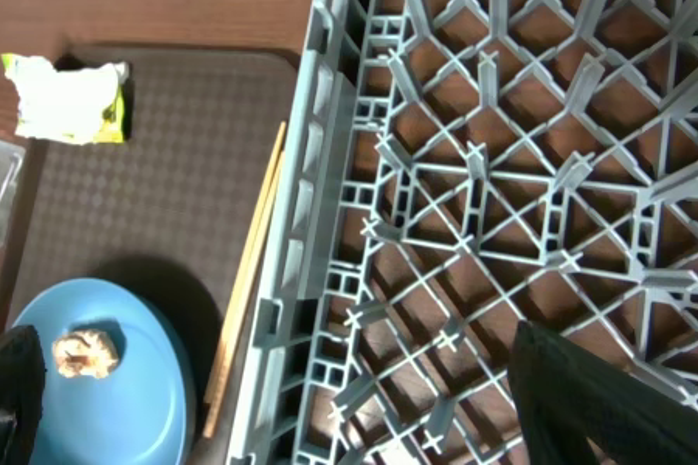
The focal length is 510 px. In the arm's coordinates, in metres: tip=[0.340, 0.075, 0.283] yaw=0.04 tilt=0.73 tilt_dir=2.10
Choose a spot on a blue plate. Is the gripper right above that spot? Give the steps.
Blue plate: pixel (118, 419)
Where the gripper would land: (440, 310)
Offset right in the image ≈ -0.277 m
Offset up in the image ≈ -0.100 m
Image right, in the arm's axes = (cos(yaw), sin(yaw)) = (cos(0.04), sin(0.04)) = (0.999, 0.040)
Image up, in the arm's axes = (-sin(yaw), cos(yaw)) = (-0.040, 0.999)
Move = offset right * image right + offset up * image up = -0.277 * (0.999, 0.040) + (-0.100) * (-0.040, 0.999) = (-0.273, -0.111) m
Goal = tip + move = (0.340, 0.075) + (-0.273, -0.111) = (0.067, -0.036) m
Distance to move = sqrt((-0.273)^2 + (-0.111)^2) = 0.295 m
Lined up (within 0.02 m)? 0.295 >= 0.02, so no
